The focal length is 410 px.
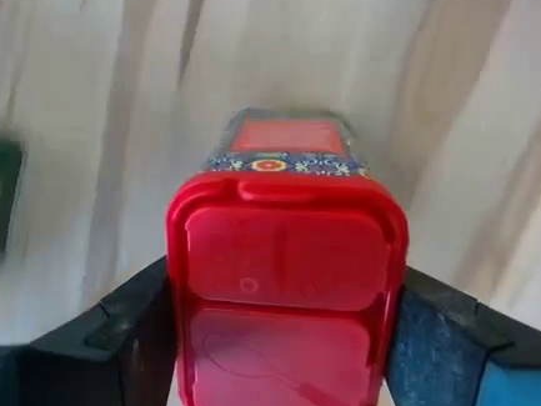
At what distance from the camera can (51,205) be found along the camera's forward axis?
0.510 ft

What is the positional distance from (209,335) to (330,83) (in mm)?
104

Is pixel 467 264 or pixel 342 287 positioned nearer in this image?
pixel 342 287

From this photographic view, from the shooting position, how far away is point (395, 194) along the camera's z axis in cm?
16.6

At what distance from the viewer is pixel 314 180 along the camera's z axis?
7.6cm

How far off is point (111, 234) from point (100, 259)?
0.013m

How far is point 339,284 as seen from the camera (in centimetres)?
7.8

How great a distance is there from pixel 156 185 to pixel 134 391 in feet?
0.333

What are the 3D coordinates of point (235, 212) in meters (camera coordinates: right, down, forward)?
(-0.006, 0.002, 0.073)

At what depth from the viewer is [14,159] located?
0.469 feet

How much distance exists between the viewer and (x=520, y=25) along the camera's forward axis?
0.489 ft

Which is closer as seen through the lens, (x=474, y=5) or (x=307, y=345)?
(x=307, y=345)

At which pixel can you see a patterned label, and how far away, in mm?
[269,165], 83 mm

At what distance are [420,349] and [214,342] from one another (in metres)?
0.040

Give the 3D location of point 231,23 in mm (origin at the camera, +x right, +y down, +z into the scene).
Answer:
(-14, -63, 140)

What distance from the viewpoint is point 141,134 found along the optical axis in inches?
5.89

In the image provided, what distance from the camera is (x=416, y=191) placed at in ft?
0.546

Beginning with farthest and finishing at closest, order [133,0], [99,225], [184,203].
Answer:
[99,225], [133,0], [184,203]
